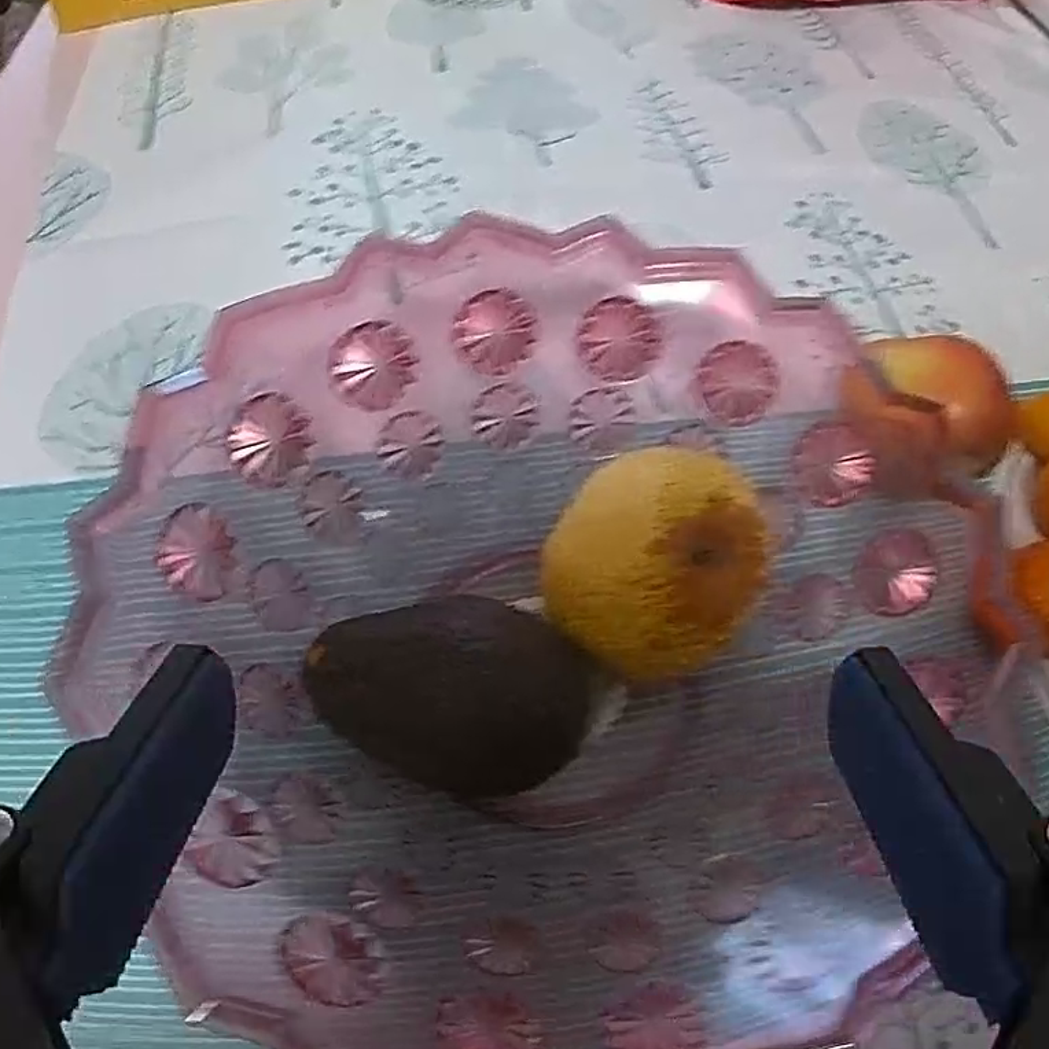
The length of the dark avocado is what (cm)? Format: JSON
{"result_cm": 8}
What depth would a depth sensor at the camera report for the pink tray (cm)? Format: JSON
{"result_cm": 20}
